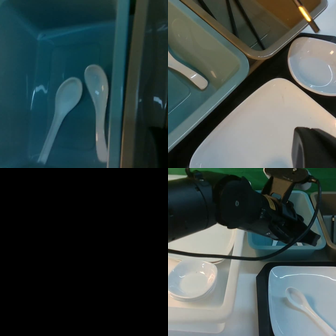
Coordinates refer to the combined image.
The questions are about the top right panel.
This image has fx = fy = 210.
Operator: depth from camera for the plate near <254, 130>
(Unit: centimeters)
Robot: 33.7 cm
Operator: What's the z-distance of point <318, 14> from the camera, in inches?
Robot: 14.9 in
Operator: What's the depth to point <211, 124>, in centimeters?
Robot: 32.2 cm
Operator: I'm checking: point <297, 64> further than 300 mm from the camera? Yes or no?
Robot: yes
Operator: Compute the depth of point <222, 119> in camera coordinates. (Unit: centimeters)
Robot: 33.2 cm
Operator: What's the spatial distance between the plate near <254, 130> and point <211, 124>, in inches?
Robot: 2.8 in
